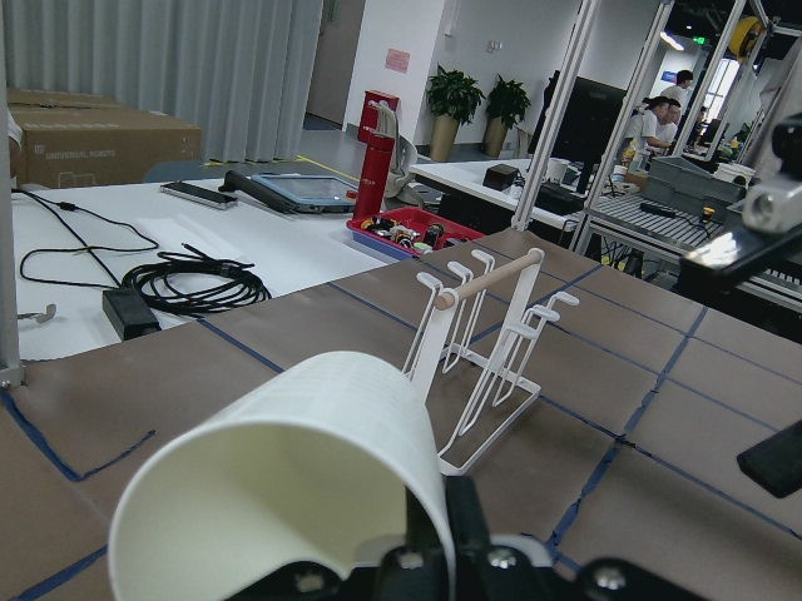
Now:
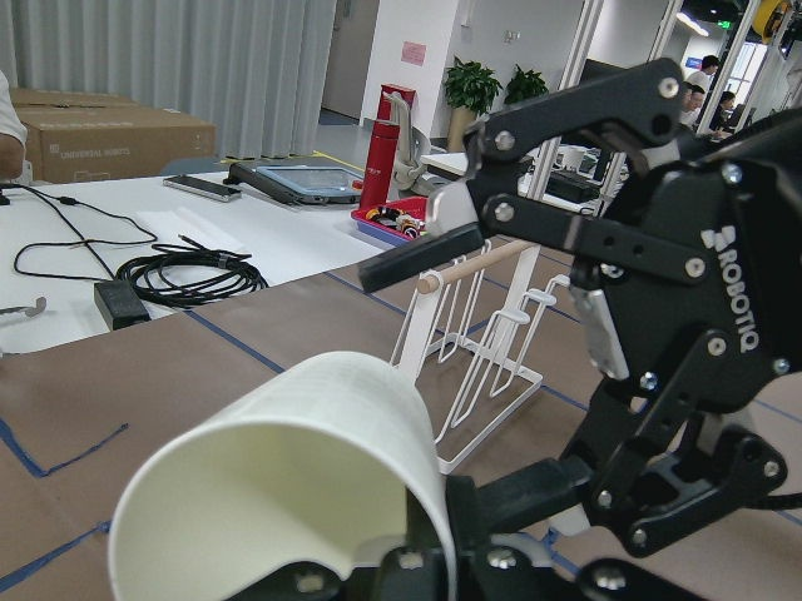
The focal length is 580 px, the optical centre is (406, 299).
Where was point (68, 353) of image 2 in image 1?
[90, 361]
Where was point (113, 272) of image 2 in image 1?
[119, 279]
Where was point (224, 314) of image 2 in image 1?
[235, 324]
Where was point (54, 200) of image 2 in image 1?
[54, 206]
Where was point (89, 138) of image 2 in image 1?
[74, 139]
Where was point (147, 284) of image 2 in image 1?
[153, 292]
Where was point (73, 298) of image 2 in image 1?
[81, 305]
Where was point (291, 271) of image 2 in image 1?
[292, 280]
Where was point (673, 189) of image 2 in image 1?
moved
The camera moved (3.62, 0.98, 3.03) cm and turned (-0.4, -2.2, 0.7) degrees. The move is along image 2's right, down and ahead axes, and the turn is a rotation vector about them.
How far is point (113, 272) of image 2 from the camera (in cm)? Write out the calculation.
Match in image 1: (119, 279)
Lens distortion: small
Without the rotation = (119, 279) rotated by (0.4, 2.2, -0.7) degrees = (146, 279)
Disparity in x = 146 - 113 = 33 px
Pixels from centre = 146 - 406 = -260 px
Depth = (focal length * move right - pixels from centre * move ahead) / disparity = (580 * 3.62 - (-260) * 3.03) / 33 = (2099.6 - (-787.8)) / 33 = 2887.4 / 33 = 87.5 cm
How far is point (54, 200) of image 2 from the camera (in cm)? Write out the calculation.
Match in image 1: (54, 206)
Lens distortion: small
Without the rotation = (54, 206) rotated by (0.4, 2.2, -0.7) degrees = (82, 208)
Disparity in x = 82 - 54 = 28 px
Pixels from centre = 82 - 406 = -324 px
Depth = (focal length * move right - pixels from centre * move ahead) / disparity = (580 * 3.62 - (-324) * 3.03) / 28 = (2099.6 - (-981.72)) / 28 = 3081.32 / 28 = 110.0 cm
